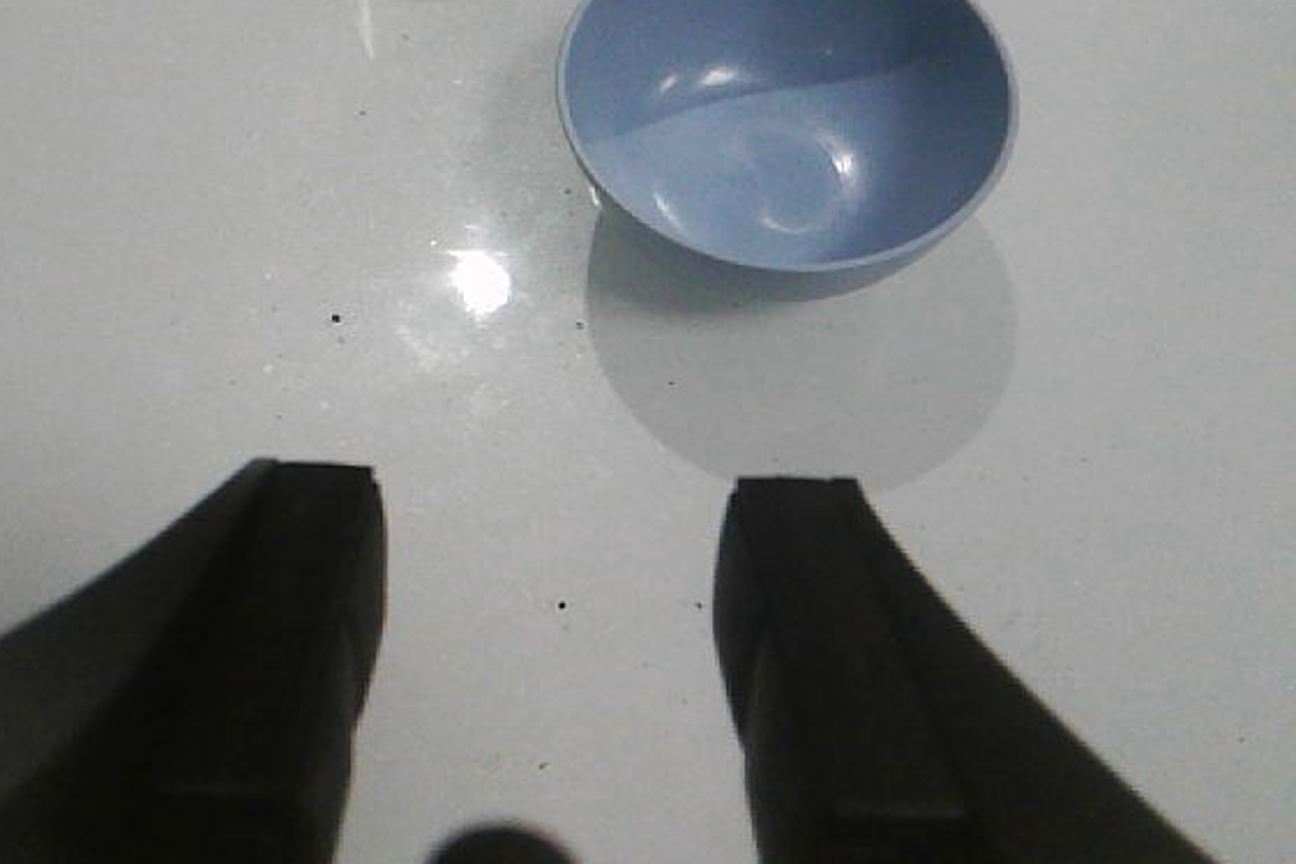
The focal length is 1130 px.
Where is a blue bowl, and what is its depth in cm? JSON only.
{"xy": [785, 95], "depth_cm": 40.1}
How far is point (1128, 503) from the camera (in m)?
0.328
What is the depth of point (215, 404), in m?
0.352
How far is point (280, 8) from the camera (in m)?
0.436
